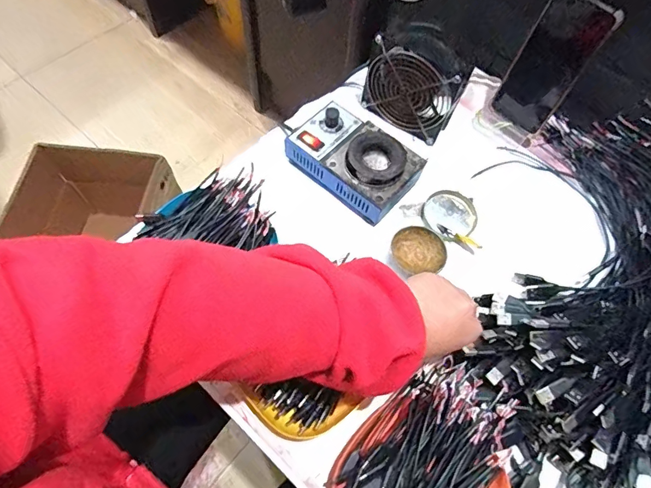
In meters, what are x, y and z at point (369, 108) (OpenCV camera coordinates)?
(0.062, -0.189, 0.614)

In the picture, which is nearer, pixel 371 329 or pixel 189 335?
pixel 189 335

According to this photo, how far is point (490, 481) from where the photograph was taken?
0.384 m

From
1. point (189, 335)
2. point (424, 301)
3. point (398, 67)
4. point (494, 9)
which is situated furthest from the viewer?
point (494, 9)

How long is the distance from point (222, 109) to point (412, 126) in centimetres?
78.8

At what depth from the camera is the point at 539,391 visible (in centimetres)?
40.1

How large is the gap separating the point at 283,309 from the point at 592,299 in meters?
0.365

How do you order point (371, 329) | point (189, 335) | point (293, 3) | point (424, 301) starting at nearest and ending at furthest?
1. point (189, 335)
2. point (371, 329)
3. point (424, 301)
4. point (293, 3)

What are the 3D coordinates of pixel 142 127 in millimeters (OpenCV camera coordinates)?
(-491, -313, 1185)

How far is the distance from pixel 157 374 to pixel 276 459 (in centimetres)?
19.0

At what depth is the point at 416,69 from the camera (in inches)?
20.66

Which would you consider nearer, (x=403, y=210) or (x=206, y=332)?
(x=206, y=332)

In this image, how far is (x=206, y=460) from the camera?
85.7 centimetres

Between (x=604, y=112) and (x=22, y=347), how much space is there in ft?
2.212

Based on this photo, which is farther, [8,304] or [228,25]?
[228,25]

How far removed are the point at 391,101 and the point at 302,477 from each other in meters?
0.452

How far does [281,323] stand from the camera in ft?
0.927

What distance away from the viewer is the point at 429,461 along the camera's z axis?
15.03 inches

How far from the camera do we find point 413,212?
547 millimetres

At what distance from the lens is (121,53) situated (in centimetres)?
133.8

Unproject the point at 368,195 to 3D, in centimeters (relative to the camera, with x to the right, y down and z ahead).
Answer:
(4.9, -5.5, 50.2)

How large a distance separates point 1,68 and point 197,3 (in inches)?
23.35

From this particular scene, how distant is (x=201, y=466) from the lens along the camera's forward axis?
0.851 metres
